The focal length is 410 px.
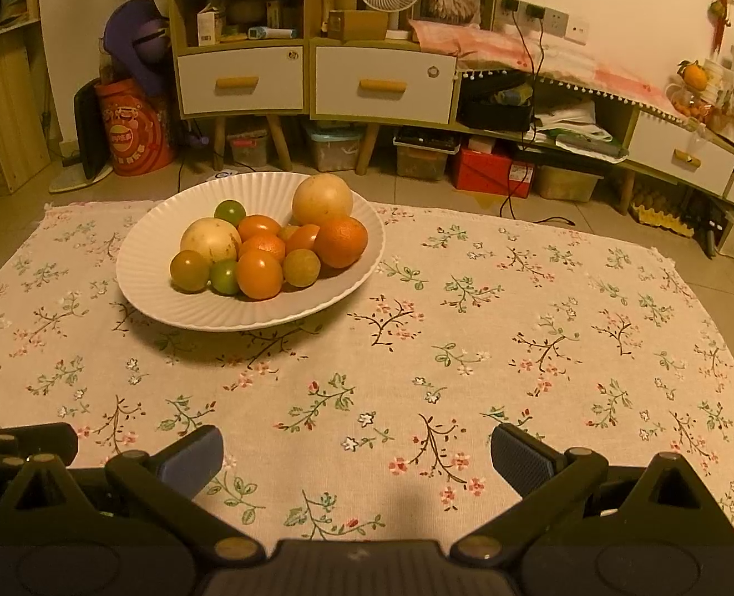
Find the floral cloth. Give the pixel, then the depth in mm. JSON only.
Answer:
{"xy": [527, 345], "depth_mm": 285}

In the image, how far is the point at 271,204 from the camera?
1.214 ft

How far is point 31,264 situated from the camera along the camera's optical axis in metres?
0.326

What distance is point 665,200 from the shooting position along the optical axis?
1.134 meters

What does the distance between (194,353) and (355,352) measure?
0.112 metres

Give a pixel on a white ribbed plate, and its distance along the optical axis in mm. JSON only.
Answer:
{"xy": [150, 284], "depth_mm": 272}

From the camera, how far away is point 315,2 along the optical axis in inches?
34.50

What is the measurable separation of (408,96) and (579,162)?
1.757 feet

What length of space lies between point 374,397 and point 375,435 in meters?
0.026

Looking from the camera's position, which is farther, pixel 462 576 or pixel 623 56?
pixel 623 56

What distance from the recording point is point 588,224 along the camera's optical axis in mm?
1088

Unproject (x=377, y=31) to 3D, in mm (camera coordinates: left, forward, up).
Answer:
(-31, 908, 694)

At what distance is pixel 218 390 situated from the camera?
0.808ft

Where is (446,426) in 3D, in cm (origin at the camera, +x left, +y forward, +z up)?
(-4.7, 23.0, -7.5)

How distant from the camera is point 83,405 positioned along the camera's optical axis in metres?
0.223

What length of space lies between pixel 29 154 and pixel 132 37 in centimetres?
85.0

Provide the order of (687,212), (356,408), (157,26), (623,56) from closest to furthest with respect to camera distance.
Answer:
(356,408)
(157,26)
(623,56)
(687,212)

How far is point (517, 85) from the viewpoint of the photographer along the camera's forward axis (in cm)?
92.4

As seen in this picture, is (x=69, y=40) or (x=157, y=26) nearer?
(x=157, y=26)
